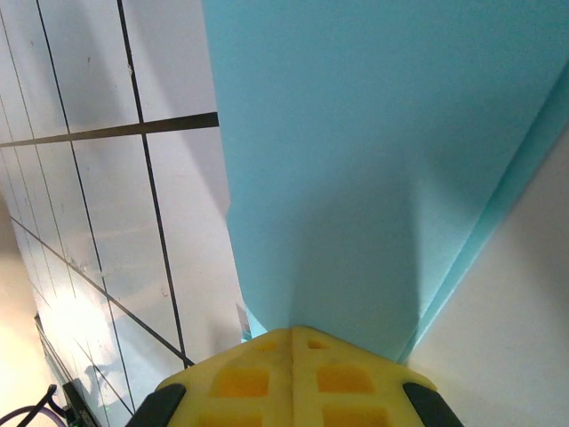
How far back from the lens is the point at (297, 280)? -> 3.5 in.
Verify: the point at (29, 181) has smaller depth from the camera than the point at (284, 127). -> No.
Of the point at (206, 306) and the point at (282, 175), which has the smaller depth? -> The point at (282, 175).
What's the depth of the point at (14, 380) in this frame? -> 24.1 in.
Find the depth of the point at (119, 406). -> 11.2 in.
